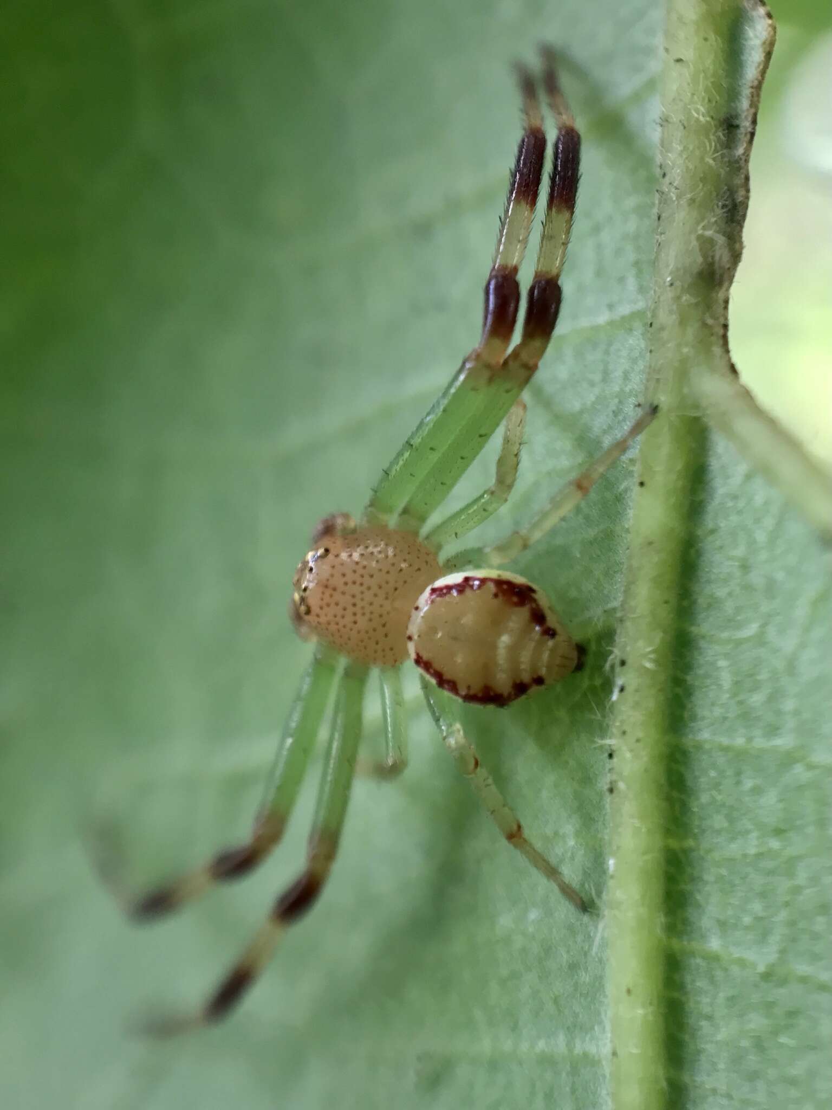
Judging from the image, how far is pixel 813,831 from pixel 811,901? [cm]
0.1cm.
Work out how far pixel 322,47 is from the spider at 426,588. [cm]
1.2cm.
Estimate depth: pixel 813,831.
A: 2.4cm
B: 1.2cm
C: 0.6cm
A
How much distance separates the camera from the spider at 426,588? [cm]
3.0cm.
Estimate depth: pixel 811,901. [cm]
2.4cm.
How far is pixel 322,47 from me, looking through this camera?
A: 6.2cm
B: 21.6cm
C: 3.3cm
D: 11.6cm
C
Let me know the depth of pixel 558,914.
A: 2.8cm
B: 4.3cm
A
